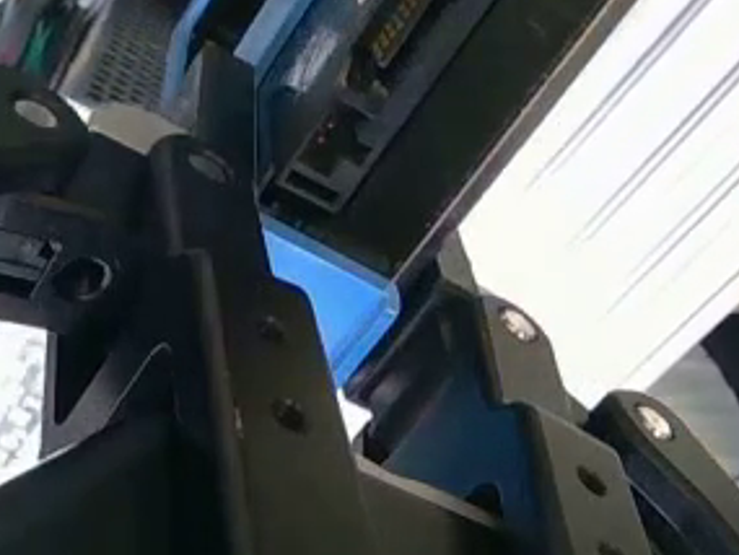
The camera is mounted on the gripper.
Give me the range from the camera to the surface at (151,359). Roughly 3.6 in
For this image, determine the depth of the surface at (232,333). Roughly 3.4 in
distance from camera to the surface at (265,79)? Roughly 5.7 in
From where this photo was taken, how far away is the surface at (16,276)? Roughly 4.0 in
Report the depth value at the surface at (639,169). Roughly 20.5 in
how far between the surface at (232,333) and the surface at (151,359) Roughly 0.4 in
So how far away from us is the surface at (309,545) in this picture? Roughly 2.8 in
How far would I have to move to get from the surface at (265,79) to the surface at (242,348) in a straight line? Roughly 2.7 in
